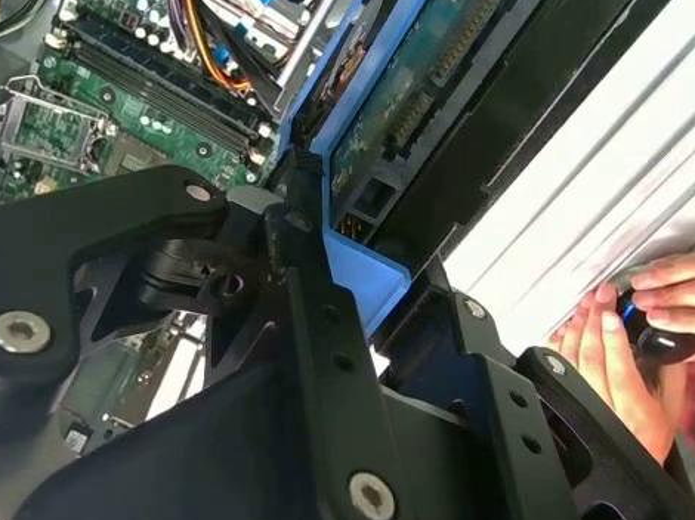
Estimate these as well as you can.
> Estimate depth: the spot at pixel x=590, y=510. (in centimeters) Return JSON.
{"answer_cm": 10.6}
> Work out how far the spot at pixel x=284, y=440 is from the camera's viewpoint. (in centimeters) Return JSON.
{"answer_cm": 7.5}
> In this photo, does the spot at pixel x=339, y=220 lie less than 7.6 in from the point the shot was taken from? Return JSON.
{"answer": true}
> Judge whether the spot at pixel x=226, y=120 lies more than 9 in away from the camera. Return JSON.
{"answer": true}
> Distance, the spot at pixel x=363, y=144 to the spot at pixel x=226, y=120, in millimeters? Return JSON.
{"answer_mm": 274}
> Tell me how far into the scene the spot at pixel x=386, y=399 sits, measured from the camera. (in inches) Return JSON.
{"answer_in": 3.6}
